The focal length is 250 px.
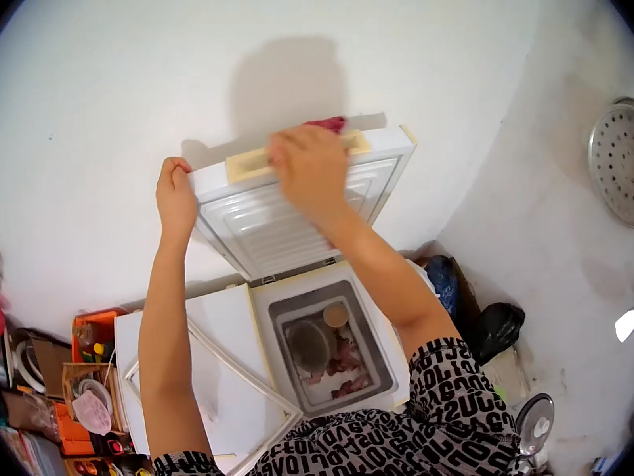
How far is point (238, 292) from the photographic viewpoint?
0.727m

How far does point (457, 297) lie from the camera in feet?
3.059

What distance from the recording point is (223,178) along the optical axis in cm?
31.8

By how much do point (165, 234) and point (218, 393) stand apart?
513mm

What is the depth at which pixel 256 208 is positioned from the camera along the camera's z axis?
0.374 m

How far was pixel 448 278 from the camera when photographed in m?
0.977

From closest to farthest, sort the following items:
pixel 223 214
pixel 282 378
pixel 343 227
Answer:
pixel 343 227
pixel 223 214
pixel 282 378

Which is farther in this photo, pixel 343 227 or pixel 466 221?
pixel 466 221

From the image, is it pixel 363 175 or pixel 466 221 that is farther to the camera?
pixel 466 221

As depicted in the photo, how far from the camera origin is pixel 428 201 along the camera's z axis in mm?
1044

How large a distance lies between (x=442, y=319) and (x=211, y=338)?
2.037ft

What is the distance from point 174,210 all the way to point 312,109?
0.898ft

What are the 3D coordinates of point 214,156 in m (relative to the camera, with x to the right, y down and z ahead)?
(-0.189, -0.150, 0.404)

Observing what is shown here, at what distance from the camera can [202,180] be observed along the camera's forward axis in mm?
310

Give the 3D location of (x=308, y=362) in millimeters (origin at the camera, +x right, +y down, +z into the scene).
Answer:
(-38, 553, 988)

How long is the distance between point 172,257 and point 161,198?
0.081 metres

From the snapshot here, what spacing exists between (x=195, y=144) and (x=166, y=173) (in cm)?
12.7

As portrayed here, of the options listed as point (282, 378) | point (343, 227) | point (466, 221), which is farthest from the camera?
point (466, 221)

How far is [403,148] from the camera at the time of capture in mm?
358

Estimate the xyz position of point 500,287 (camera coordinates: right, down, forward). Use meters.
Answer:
(0.719, 0.195, 0.745)

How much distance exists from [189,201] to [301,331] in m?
0.821

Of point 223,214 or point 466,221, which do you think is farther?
point 466,221

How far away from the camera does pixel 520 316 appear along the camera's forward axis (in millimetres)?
629
